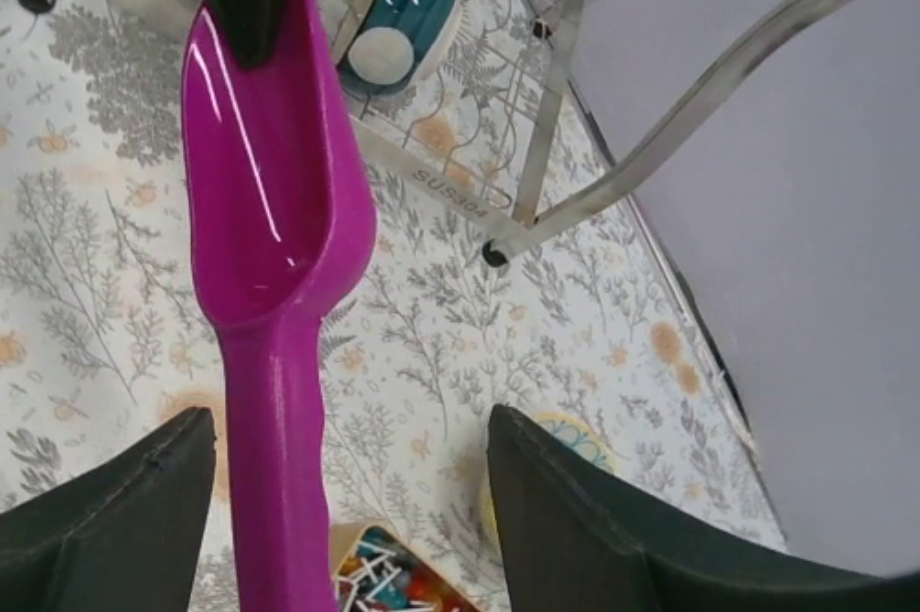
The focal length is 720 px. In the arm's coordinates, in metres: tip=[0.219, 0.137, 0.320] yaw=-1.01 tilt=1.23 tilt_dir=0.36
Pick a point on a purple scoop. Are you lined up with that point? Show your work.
Purple scoop: pixel (281, 202)
Spot straight below the gripper: (264, 452)
Error right in the picture ≈ 0.005 m
Error up in the picture ≈ 0.078 m
Picture right, in the arm's axes = (cos(yaw), sin(yaw)) = (cos(-1.01), sin(-1.01)) = (0.532, -0.847)
Picture up, in the arm's axes = (-sin(yaw), cos(yaw)) = (0.847, 0.532)
Move = error right * picture right + error up * picture up = 0.005 * (0.532, -0.847) + 0.078 * (0.847, 0.532) = (0.069, 0.037) m
New position = tip + move = (0.219, 0.137) + (0.069, 0.037) = (0.288, 0.174) m
Distance to move = sqrt(0.069^2 + 0.037^2) = 0.078 m
Lined up (within 0.02 m)? 0.078 >= 0.02, so no
